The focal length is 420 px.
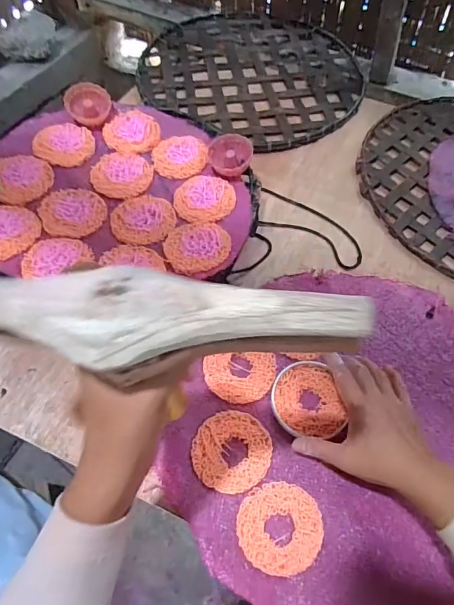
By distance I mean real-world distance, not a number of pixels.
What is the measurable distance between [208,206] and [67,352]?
1.207 ft

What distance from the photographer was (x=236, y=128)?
69.9 centimetres

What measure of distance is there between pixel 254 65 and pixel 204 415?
2.208ft

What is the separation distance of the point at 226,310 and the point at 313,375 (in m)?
0.27

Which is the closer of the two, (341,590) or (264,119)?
(341,590)

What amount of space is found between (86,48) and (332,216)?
0.79m

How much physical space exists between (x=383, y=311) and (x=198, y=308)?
13.86 inches

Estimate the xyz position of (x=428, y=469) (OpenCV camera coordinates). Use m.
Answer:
(0.170, 0.141, 0.335)

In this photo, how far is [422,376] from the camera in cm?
45.9

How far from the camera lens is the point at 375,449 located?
355 millimetres

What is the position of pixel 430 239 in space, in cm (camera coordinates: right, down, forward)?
(28.1, -8.6, 56.7)

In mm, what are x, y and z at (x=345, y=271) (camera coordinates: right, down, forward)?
(156, -40, 543)

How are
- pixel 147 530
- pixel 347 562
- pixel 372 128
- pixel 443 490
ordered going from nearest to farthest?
pixel 443 490 < pixel 347 562 < pixel 372 128 < pixel 147 530

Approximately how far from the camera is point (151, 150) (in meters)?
0.62

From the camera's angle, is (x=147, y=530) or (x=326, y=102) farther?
(x=147, y=530)

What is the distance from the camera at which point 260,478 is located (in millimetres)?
405

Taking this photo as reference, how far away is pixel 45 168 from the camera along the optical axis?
58.4cm

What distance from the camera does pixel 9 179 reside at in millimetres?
563

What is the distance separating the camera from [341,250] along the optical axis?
567 millimetres

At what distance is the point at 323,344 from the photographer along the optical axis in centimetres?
22.6

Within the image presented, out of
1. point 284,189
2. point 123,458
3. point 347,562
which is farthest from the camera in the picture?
point 284,189

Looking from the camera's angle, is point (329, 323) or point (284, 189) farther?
point (284, 189)

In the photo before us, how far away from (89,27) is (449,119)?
2.753 feet
